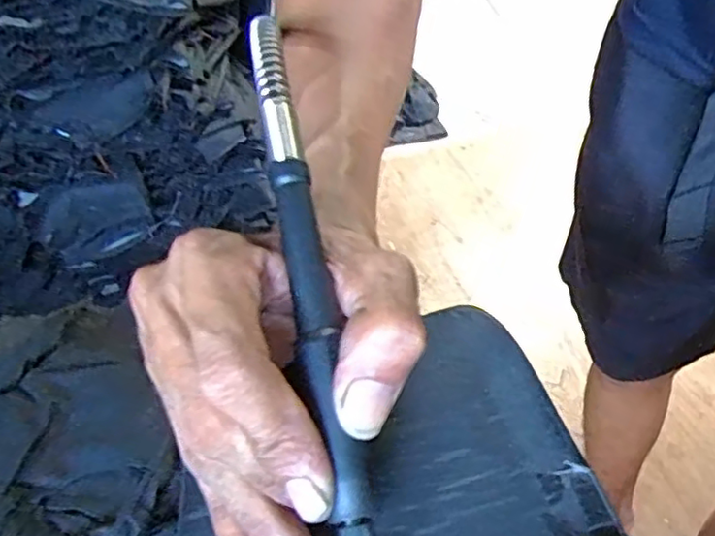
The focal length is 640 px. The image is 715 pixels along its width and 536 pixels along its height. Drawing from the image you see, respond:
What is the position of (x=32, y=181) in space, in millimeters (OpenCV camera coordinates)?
(-537, -136, 1149)

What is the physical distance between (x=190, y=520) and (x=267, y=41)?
0.595ft

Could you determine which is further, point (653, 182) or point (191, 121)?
point (191, 121)

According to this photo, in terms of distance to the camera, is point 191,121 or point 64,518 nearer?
point 64,518

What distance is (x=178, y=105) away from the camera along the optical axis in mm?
1119

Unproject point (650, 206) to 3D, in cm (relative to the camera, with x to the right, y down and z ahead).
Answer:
(22.8, -4.6, 47.9)

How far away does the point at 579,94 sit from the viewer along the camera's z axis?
8.503 feet

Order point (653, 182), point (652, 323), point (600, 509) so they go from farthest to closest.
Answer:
1. point (652, 323)
2. point (653, 182)
3. point (600, 509)

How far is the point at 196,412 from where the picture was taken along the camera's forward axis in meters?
0.186

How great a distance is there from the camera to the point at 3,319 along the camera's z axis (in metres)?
1.450

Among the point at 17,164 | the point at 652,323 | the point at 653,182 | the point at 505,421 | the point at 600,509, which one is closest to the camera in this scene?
the point at 600,509

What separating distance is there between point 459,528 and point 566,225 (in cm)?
253.3

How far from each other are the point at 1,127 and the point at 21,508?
802mm

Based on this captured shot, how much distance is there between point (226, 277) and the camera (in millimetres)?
196

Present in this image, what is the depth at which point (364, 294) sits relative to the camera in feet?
0.649

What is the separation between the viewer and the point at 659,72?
0.438m

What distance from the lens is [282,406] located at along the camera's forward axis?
179mm

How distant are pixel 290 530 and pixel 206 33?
119.9cm

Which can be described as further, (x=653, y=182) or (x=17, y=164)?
(x=17, y=164)

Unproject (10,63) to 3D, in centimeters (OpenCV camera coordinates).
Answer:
(-51.5, -29.9, 105.6)

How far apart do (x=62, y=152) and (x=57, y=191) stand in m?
0.077

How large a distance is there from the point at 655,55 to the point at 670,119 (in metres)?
0.044

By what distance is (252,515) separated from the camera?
193 mm
